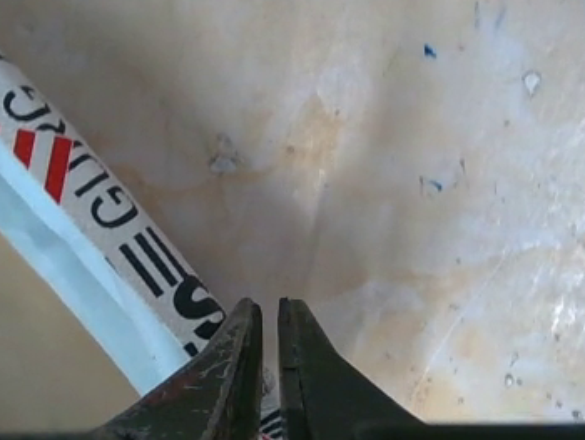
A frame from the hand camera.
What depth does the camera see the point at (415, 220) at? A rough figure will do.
It's about 18 centimetres away.
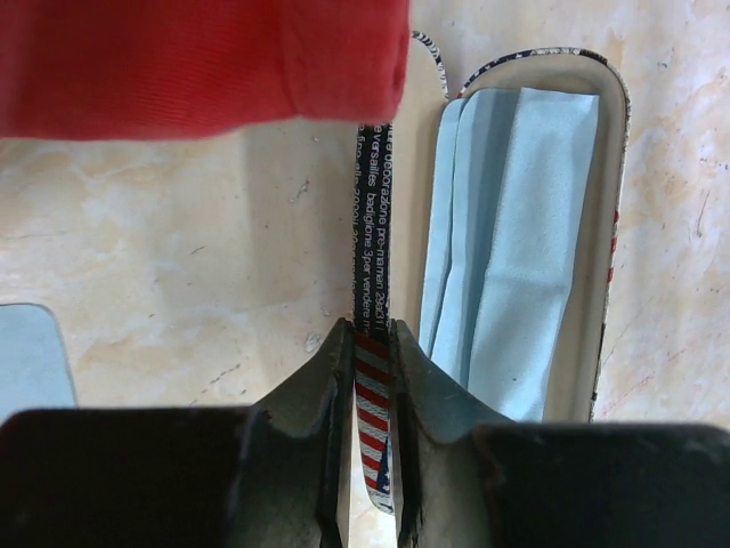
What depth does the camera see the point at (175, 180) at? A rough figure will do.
It's about 16 centimetres away.
